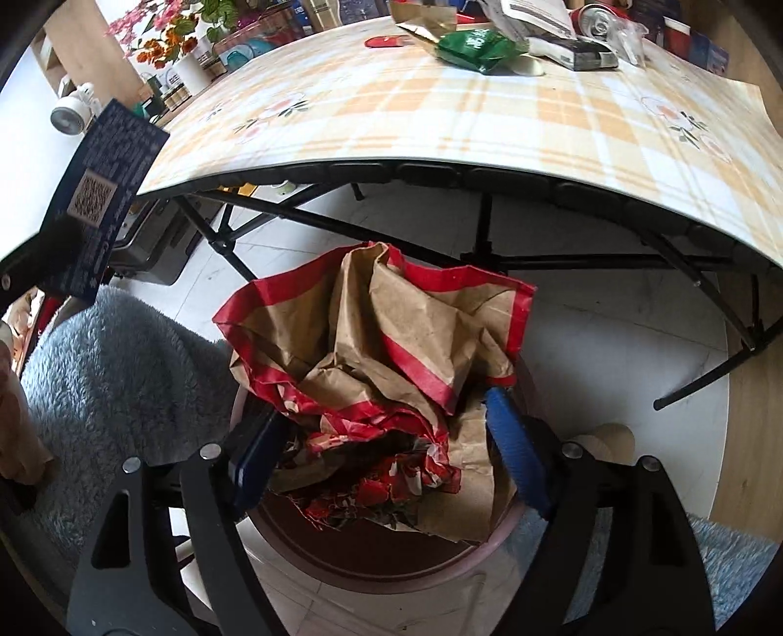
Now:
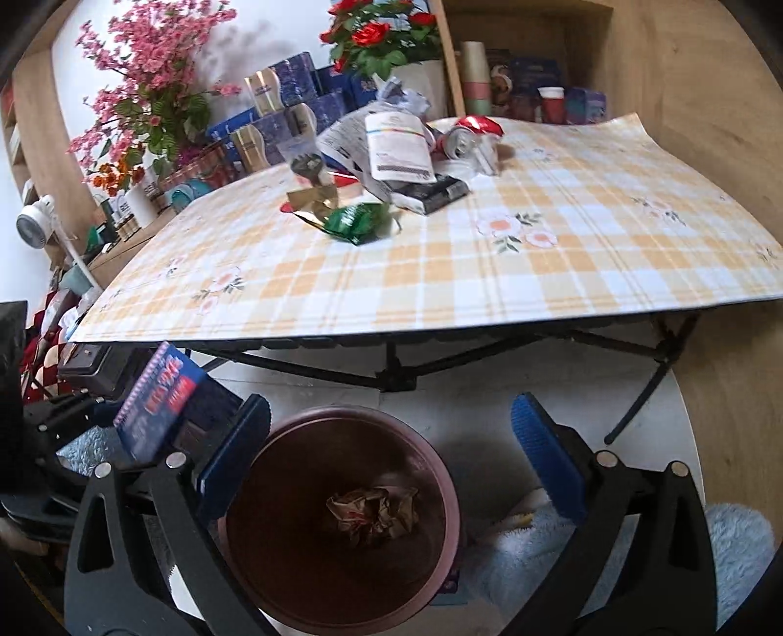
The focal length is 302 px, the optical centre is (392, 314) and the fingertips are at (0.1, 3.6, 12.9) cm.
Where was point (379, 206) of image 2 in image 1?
[512, 43]
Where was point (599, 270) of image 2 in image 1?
[774, 216]
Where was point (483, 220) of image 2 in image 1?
[647, 99]
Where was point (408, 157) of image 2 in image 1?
[546, 8]
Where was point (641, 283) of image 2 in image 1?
out of view
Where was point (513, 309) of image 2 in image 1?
[720, 215]
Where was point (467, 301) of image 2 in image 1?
[666, 179]
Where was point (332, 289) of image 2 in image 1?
[455, 110]
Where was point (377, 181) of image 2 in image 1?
[509, 19]
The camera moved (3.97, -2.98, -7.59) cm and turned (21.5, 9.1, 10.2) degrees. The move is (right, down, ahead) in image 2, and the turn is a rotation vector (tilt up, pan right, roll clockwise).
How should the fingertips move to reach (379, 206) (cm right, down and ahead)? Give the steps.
Match in image 1: (512, 43)
Lens distortion: too large to triangulate
Depth by eye ~ 26.0 cm
Right of the camera ~ -1.2 cm
Down from the camera ~ -9.7 cm
From the fingertips = (right, down, depth) - fingertips = (-1.2, -9.7, 26.0) - (0.1, 3.6, 12.9) = (-1.3, -13.3, 13.1) cm
Between the fingers? no
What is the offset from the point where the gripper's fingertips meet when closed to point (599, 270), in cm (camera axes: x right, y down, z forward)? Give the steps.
Match in image 1: (774, 216)
Lens distortion: too large to triangulate
Depth by eye ~ 17.3 cm
Right of the camera ~ 14.5 cm
Down from the camera ~ -3.1 cm
From the fingertips = (right, down, depth) - fingertips = (14.5, -3.1, 17.3) - (0.1, 3.6, 12.9) = (14.4, -6.7, 4.4) cm
Between the fingers? no
